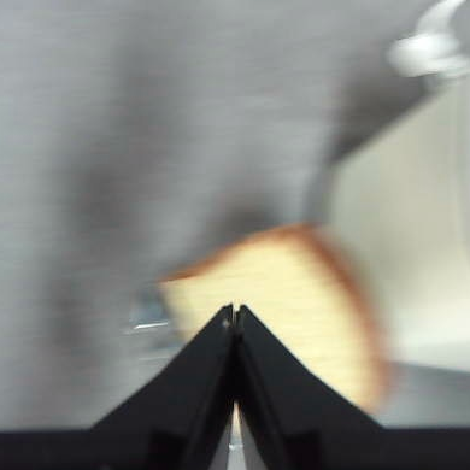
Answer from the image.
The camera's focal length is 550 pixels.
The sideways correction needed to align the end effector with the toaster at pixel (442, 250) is 0.096 metres to the right.
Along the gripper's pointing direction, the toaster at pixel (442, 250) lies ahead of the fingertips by 0.117 metres.
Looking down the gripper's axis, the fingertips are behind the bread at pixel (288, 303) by 0.118 metres.
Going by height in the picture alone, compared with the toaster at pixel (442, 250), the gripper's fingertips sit lower.
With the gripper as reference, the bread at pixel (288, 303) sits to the right.
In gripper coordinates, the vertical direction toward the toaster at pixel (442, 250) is down.
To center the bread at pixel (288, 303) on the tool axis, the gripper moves 0.026 metres to the right and 0.062 metres down.
